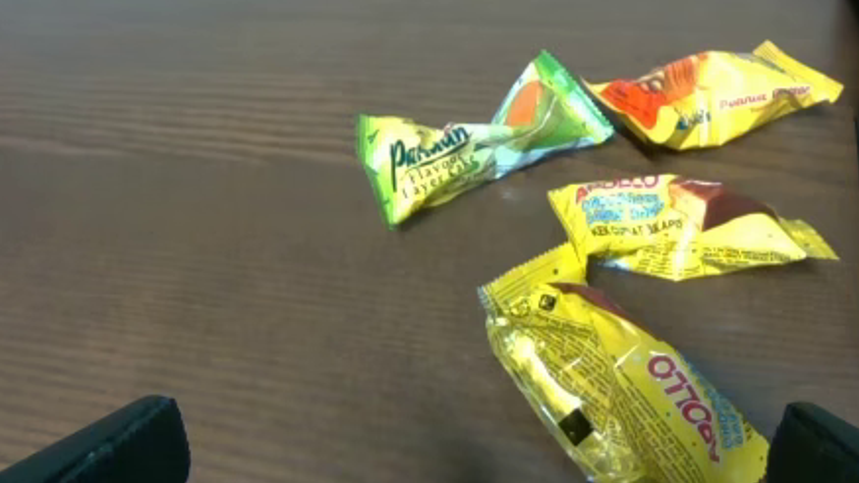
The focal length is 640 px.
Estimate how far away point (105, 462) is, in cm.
7.6
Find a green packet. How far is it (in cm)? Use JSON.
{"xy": [425, 161], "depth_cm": 29.3}
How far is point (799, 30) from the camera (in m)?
0.40
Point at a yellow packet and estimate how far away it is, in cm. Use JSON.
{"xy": [657, 436], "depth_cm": 20.0}
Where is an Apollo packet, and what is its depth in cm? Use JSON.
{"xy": [710, 97], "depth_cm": 31.1}
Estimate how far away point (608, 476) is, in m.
0.21
